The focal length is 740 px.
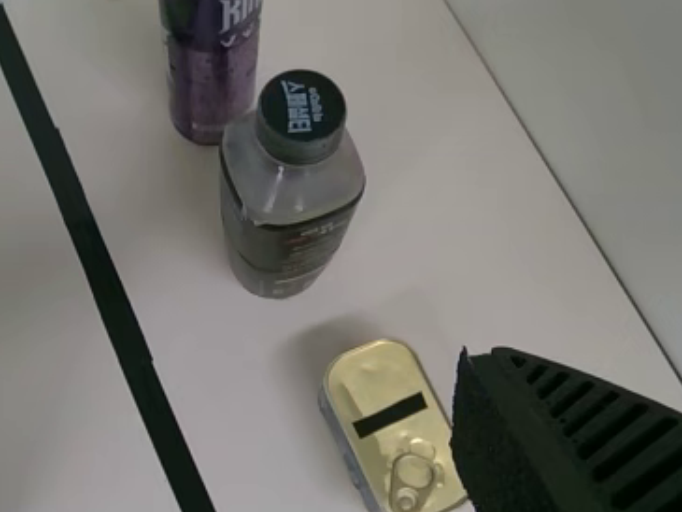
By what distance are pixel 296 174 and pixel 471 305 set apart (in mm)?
187

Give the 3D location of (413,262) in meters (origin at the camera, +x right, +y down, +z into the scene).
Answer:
(0.047, 0.005, 0.490)

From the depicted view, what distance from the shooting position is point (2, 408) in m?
0.412

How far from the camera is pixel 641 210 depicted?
0.471 m

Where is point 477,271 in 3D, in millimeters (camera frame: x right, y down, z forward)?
(88, 11, 494)

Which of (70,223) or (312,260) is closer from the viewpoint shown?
(312,260)

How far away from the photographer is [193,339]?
17.58 inches

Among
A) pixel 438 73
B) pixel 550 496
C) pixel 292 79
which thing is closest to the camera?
pixel 550 496

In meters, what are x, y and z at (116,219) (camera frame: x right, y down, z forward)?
(-0.146, -0.024, 0.470)

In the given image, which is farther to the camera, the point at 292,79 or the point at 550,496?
the point at 292,79

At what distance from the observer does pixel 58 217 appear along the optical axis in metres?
0.465

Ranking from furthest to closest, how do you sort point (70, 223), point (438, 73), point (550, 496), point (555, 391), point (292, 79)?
point (438, 73)
point (70, 223)
point (292, 79)
point (555, 391)
point (550, 496)

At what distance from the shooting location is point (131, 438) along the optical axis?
41.7 centimetres

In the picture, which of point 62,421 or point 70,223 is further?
point 70,223

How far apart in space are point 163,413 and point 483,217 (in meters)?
0.248

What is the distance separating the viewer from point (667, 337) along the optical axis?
485mm

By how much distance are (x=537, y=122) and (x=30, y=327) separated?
36.4cm

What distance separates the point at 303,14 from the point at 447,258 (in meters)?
0.213

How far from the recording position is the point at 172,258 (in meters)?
0.466

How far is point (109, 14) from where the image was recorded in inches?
20.92

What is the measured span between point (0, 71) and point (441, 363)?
36.0 centimetres

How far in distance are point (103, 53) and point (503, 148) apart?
289mm

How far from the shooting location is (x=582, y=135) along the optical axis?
1.627ft
